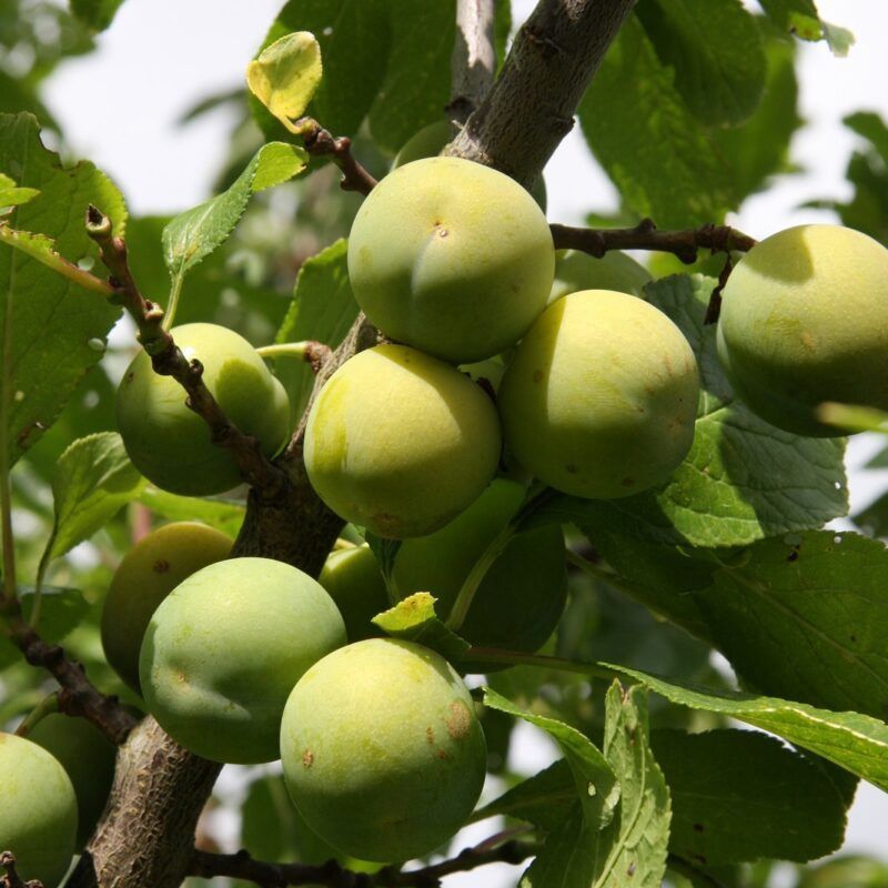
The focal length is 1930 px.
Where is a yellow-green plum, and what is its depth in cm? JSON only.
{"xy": [383, 749], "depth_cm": 32.5}
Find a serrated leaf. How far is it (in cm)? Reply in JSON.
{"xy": [722, 462], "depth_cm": 38.3}
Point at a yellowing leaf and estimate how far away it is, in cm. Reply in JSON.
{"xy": [286, 76], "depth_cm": 36.5}
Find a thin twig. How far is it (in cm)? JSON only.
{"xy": [178, 362], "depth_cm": 35.3}
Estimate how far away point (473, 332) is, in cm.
35.1
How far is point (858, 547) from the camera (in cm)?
37.8
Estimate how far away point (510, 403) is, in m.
0.357
